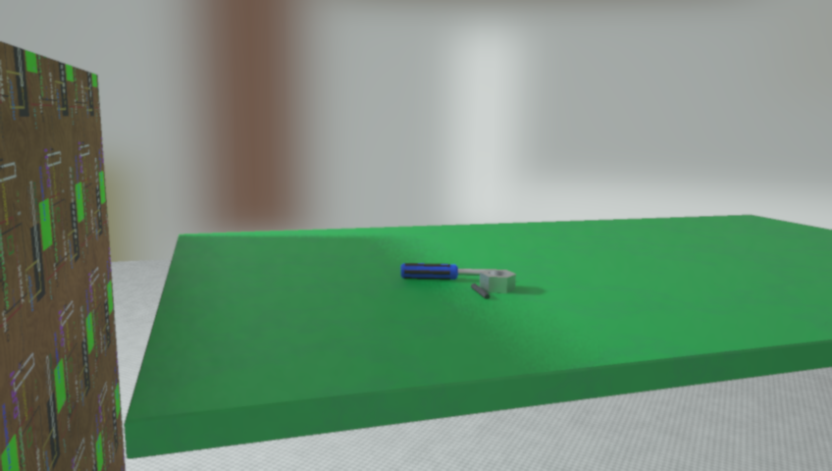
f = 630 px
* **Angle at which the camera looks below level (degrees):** 10
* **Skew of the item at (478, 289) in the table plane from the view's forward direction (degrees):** 14
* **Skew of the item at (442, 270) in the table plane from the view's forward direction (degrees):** 89
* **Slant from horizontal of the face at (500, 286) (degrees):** 90
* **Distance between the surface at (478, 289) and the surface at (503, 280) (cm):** 3
